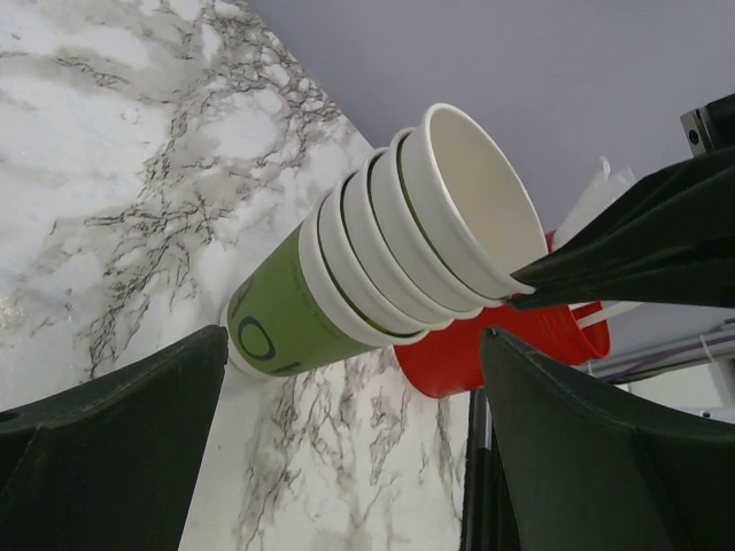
Operator: What's the camera's distance to the point at 7,349 in mm? A rough figure will do. Leave out the unit.
Robot: 195
Operator: What's the camera depth reading for the point at 332,459 in mm? A rough figure will do. Leave out the unit.
Robot: 306
Operator: What's the 3D distance the point at 363,478 to the point at 710,296 in mm? A rough figure will do. Leave out the unit.
Robot: 254
